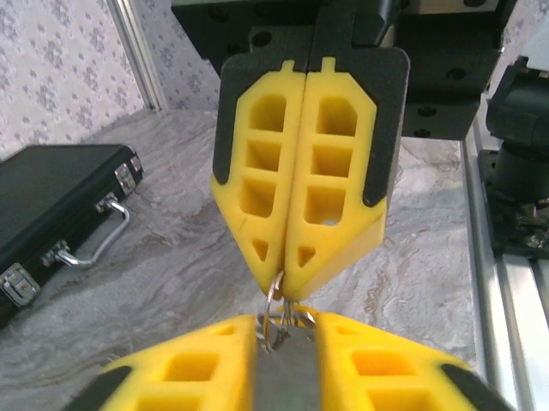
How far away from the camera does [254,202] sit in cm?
10.4

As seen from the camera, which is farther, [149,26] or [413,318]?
[149,26]

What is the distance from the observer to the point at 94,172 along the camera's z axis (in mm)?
442

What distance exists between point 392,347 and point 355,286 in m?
0.263

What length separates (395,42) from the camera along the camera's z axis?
10.9 centimetres

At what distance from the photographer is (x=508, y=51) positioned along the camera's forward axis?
1.836 ft

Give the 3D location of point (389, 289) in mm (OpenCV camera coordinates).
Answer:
(104, 79, 317)

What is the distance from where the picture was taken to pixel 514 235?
339mm

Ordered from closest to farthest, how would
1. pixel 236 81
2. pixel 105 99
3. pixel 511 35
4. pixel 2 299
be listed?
pixel 236 81
pixel 2 299
pixel 511 35
pixel 105 99

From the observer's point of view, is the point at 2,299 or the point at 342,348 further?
the point at 2,299

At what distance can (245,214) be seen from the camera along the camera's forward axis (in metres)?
0.097

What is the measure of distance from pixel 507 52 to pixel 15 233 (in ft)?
2.467

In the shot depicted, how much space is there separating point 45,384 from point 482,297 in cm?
38.9

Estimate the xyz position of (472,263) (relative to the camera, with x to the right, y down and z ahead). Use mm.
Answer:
(192, 57, 331)

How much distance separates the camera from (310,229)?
0.091 metres

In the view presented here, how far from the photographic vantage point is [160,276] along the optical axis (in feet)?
1.207

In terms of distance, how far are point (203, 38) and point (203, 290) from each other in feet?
0.903
